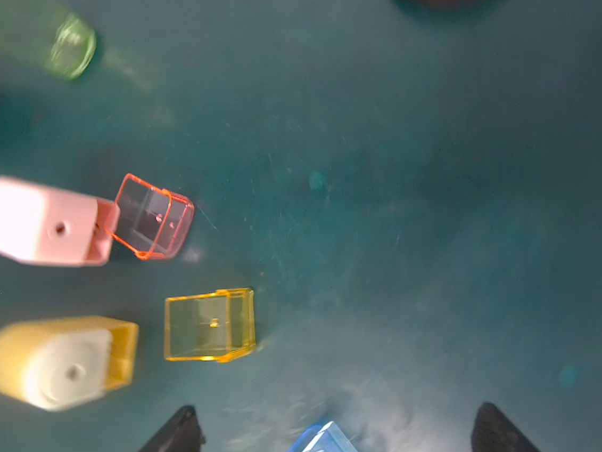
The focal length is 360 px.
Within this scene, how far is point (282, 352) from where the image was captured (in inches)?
10.93

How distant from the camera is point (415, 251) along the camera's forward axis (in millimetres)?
253

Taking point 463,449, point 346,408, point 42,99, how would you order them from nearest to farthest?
point 463,449 → point 346,408 → point 42,99

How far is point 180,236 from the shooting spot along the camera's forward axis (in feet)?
1.07

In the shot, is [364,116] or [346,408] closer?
[346,408]

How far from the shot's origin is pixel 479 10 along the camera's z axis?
261mm

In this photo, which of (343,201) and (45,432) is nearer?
(343,201)

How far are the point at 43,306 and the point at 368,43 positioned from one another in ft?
1.25

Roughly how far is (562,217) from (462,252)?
2.60 inches

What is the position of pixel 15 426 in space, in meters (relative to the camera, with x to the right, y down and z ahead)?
(-0.267, 0.176, 0.365)

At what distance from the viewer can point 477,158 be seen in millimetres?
247

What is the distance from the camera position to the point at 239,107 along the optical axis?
32.7 cm

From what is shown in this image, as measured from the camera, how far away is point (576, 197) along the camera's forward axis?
22.0 cm

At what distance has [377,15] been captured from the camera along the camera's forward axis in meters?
0.29

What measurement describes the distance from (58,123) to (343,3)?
32.3cm

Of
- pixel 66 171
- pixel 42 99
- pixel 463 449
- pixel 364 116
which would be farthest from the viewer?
pixel 42 99

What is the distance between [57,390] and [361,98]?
0.988 ft

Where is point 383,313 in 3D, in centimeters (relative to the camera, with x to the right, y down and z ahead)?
(6.1, 5.8, 25.5)

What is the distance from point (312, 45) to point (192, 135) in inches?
5.23

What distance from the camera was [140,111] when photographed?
368 millimetres

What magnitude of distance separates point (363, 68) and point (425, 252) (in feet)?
0.49

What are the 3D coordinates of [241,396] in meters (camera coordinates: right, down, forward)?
(-0.044, 0.123, 0.285)
